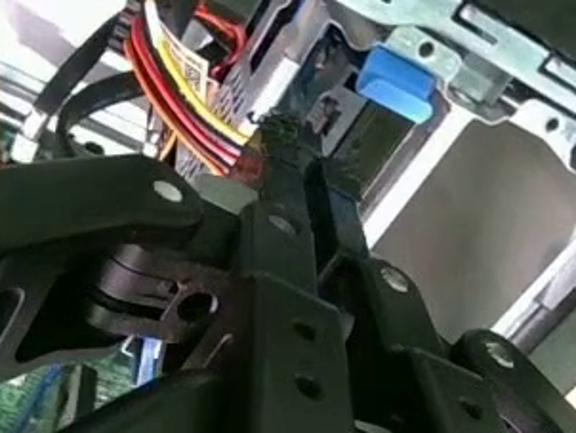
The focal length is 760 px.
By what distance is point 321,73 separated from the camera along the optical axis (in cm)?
17.3

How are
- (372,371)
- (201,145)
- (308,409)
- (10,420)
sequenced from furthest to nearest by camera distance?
1. (10,420)
2. (201,145)
3. (372,371)
4. (308,409)

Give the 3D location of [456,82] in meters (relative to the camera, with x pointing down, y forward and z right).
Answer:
(-0.030, 0.172, 0.037)

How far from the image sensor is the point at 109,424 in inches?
2.96

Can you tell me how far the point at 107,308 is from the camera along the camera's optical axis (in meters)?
0.11

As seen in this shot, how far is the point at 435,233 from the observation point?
27.8 centimetres

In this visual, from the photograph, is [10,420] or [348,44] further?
[10,420]

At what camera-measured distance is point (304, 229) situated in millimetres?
120

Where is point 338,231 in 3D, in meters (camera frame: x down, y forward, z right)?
(0.003, 0.130, 0.008)

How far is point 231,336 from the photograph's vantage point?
0.09 m

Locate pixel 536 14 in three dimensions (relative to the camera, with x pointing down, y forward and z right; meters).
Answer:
(-0.038, 0.146, 0.046)

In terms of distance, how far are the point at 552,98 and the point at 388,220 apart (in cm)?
4.6

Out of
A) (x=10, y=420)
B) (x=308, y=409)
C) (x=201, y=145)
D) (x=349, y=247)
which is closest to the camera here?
(x=308, y=409)

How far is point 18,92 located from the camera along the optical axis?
320mm

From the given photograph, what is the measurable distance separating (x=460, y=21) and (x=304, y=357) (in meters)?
0.09

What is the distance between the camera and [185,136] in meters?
0.17

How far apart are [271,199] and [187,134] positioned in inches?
1.91

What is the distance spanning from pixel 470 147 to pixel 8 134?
19.7cm

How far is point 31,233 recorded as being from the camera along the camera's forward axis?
0.286 feet

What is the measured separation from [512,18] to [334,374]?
0.290 feet

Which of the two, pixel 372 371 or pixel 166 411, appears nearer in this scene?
pixel 166 411

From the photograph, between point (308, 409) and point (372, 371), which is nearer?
point (308, 409)
